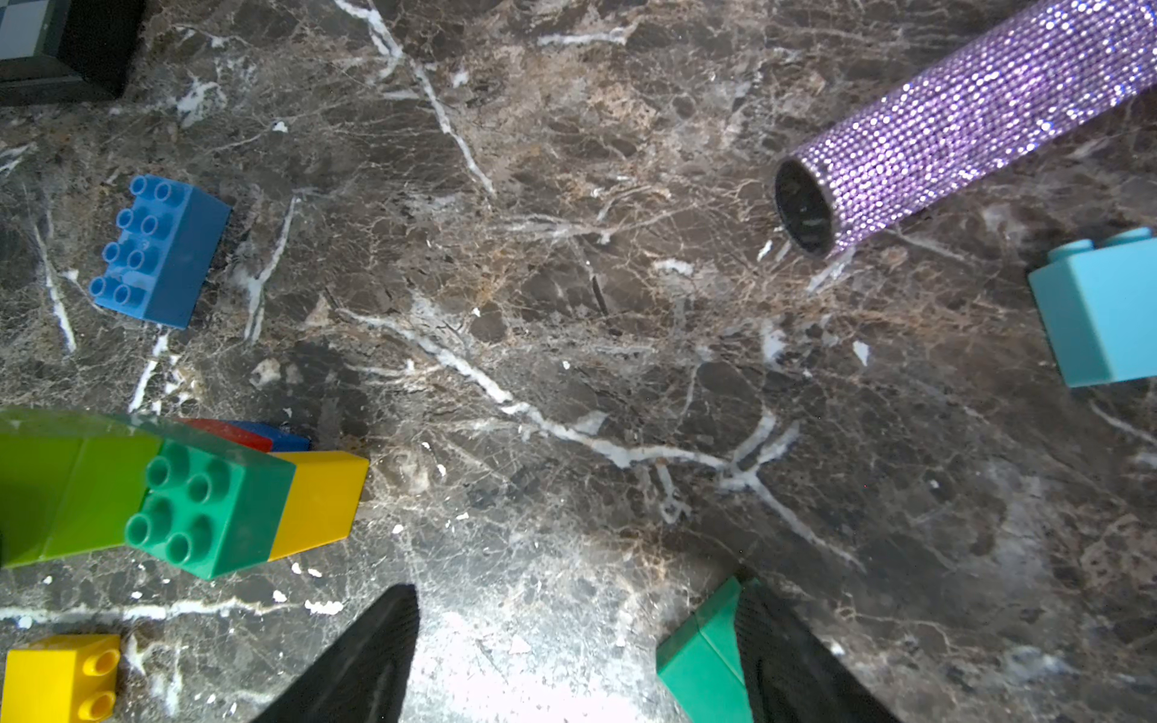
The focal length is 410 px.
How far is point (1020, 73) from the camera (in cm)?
11.8
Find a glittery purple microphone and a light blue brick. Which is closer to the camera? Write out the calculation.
Glittery purple microphone: at (898, 172), depth ≈ 12.4 cm
Light blue brick: at (158, 257), depth ≈ 19.2 cm
Compare the depths: 12.4 < 19.2
Answer: glittery purple microphone
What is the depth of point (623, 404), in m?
0.162
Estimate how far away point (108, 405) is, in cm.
20.8
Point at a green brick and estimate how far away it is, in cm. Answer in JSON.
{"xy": [206, 520], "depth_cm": 12.0}
